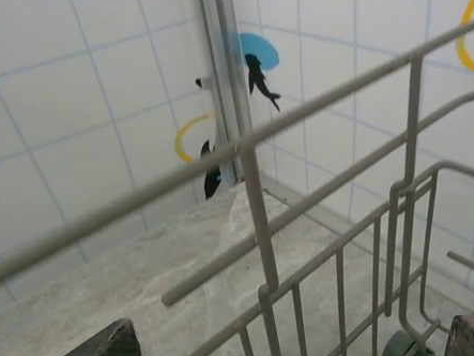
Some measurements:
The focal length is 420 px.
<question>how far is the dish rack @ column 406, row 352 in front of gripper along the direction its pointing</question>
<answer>141 millimeters.</answer>
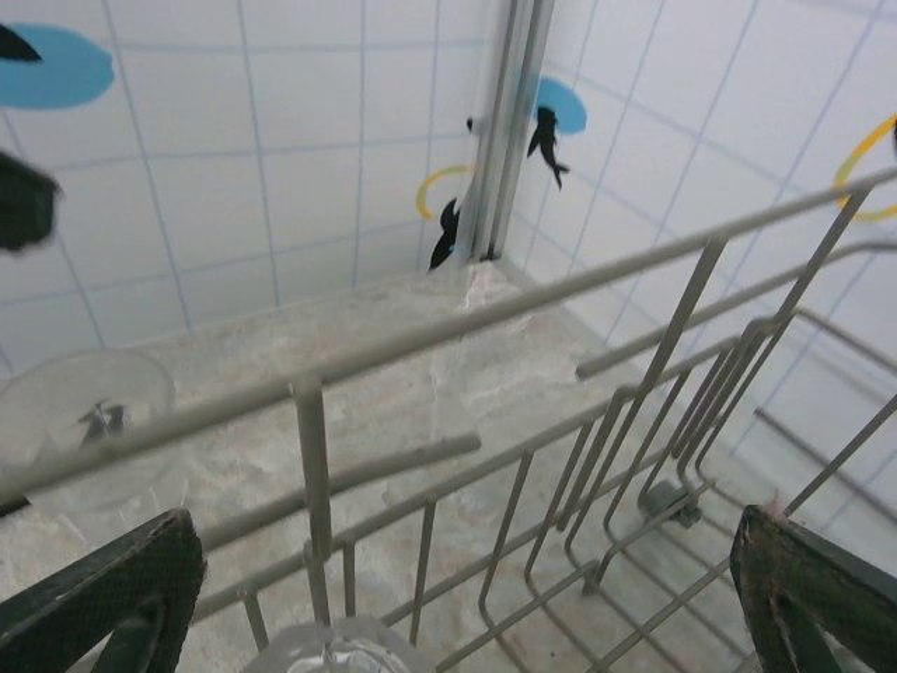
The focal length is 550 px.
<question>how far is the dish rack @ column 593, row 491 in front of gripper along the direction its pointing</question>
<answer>141 millimeters.</answer>
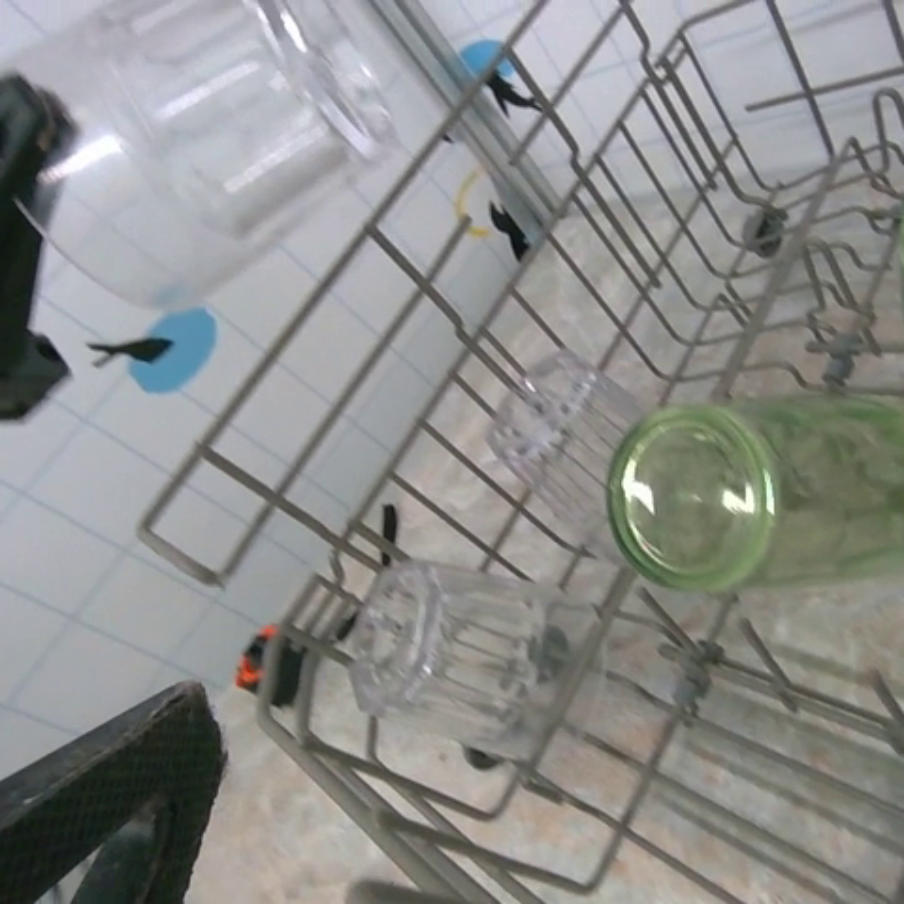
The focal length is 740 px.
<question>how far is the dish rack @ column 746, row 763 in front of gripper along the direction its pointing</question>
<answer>167 millimeters.</answer>
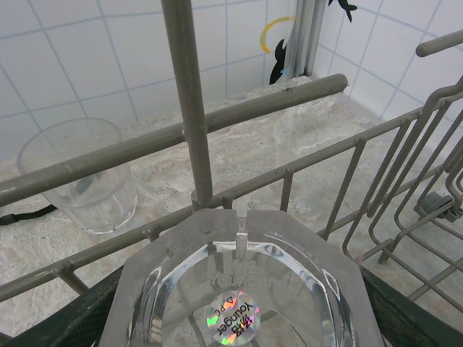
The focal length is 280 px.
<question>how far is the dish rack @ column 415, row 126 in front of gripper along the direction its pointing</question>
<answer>71 millimeters.</answer>
